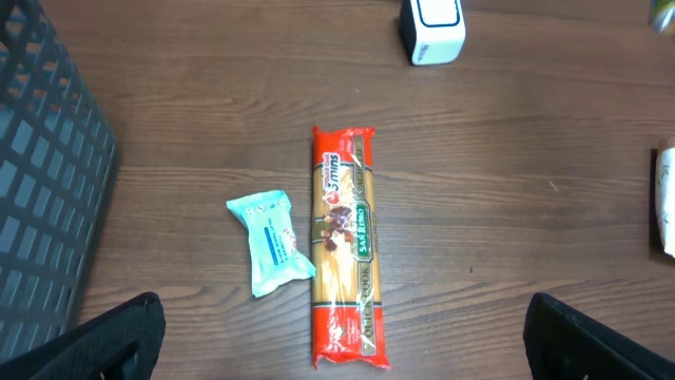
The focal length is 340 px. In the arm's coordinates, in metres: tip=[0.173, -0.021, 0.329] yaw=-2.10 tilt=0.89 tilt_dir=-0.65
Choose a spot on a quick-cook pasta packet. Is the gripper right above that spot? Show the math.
Quick-cook pasta packet: pixel (348, 323)
Going straight down, the gripper lands at: (296, 339)
Error right in the picture ≈ 0.057 m
Error up in the picture ≈ 0.016 m
Picture right, in the arm's axes = (cos(yaw), sin(yaw)) = (cos(-2.10), sin(-2.10)) = (-0.505, -0.863)
Picture up, in the arm's axes = (-sin(yaw), cos(yaw)) = (0.863, -0.505)
Move = error right × picture right + error up × picture up = 0.057 × (-0.505, -0.863) + 0.016 × (0.863, -0.505) = (-0.015, -0.057) m
Target = tip + move = (0.173, -0.021) + (-0.015, -0.057) = (0.158, -0.078) m
Length of the move = √((-0.015)² + (-0.057)²) = 0.059 m
Lined up (within 0.02 m)? 0.059 ≥ 0.02, so no
